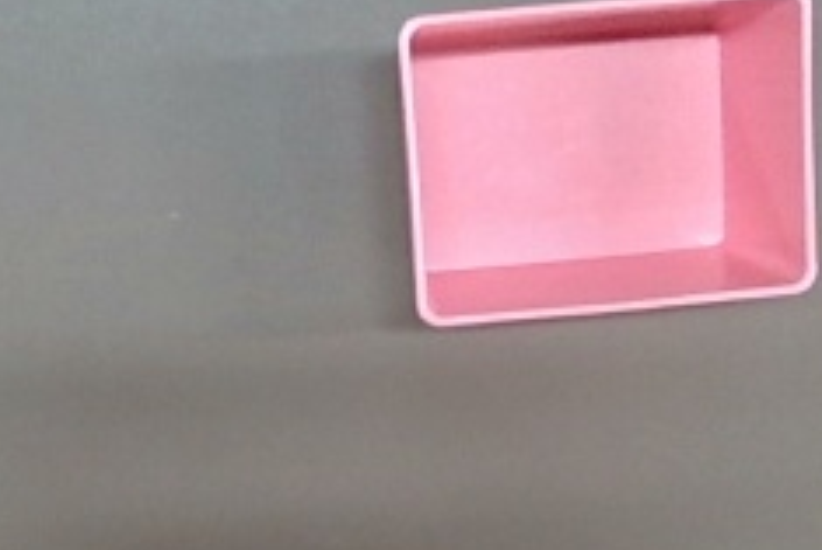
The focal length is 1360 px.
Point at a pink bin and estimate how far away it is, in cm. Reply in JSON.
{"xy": [606, 152], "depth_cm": 54.6}
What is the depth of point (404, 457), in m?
0.566
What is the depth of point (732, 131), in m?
0.538
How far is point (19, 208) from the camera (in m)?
0.546
